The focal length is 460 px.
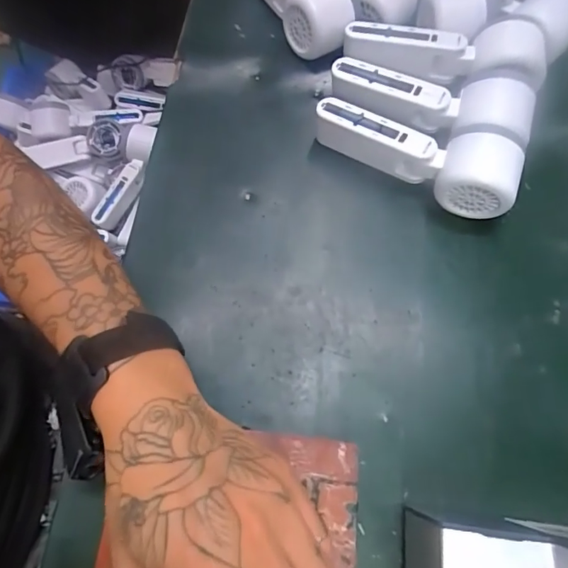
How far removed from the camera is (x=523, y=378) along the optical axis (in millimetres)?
347

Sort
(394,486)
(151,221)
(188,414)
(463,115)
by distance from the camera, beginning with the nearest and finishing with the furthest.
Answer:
(188,414), (394,486), (151,221), (463,115)

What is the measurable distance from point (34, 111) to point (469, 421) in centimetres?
69.6

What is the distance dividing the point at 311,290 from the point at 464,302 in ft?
0.39

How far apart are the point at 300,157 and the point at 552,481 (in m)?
0.30

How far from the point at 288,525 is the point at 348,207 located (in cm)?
24.5

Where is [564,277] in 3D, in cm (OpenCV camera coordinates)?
(21.5, -0.6, 36.6)

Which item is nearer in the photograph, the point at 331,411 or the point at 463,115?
the point at 331,411

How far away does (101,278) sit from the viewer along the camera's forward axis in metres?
0.29

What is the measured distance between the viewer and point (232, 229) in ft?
1.25

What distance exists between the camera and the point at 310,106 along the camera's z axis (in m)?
0.41

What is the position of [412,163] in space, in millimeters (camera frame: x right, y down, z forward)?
(101, -95, 362)

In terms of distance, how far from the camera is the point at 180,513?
0.21 metres

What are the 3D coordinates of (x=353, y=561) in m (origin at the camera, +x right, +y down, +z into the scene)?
(0.038, 0.154, 0.272)

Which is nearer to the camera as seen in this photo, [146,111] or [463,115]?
[463,115]

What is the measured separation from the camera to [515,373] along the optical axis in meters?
0.35

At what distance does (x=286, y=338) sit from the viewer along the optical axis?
352mm

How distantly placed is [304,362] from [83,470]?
16.0 centimetres

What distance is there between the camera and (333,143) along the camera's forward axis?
390mm

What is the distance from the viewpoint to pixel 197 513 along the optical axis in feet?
0.69

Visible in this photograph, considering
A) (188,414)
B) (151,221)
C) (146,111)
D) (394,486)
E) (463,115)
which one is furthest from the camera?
(146,111)

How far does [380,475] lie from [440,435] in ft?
0.17
